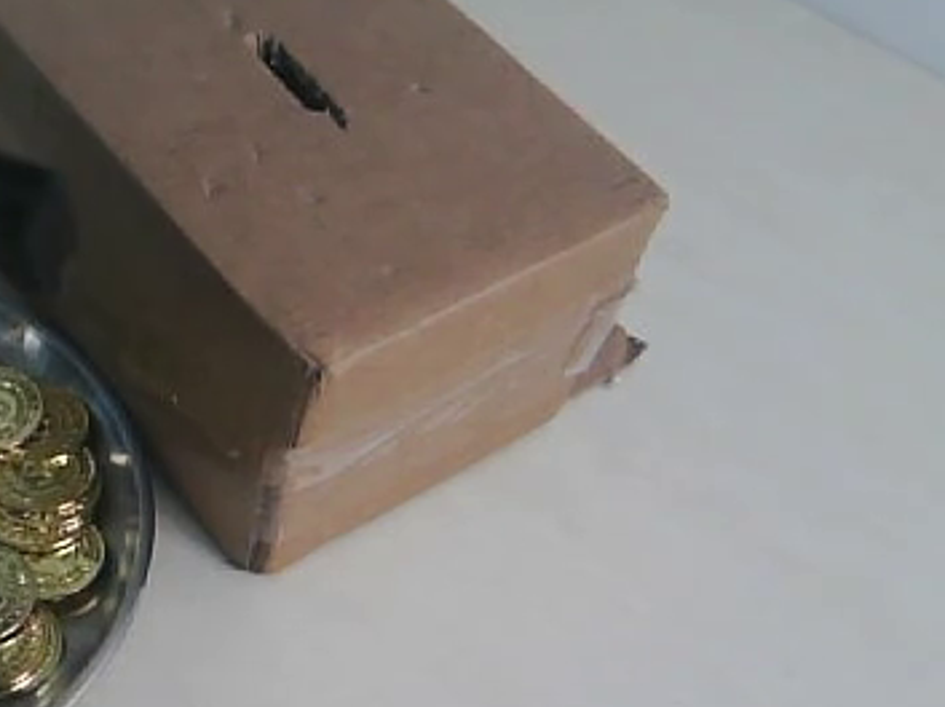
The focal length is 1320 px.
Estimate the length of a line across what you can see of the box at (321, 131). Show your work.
Real size ≈ 16.2 cm
Opposite edges: (52, 311), (477, 28)
Apparent size = √((477 − 52)² + (311 − 28)²) = 511 px
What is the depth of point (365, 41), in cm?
40.0
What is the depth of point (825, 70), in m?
0.608
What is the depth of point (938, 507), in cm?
47.3
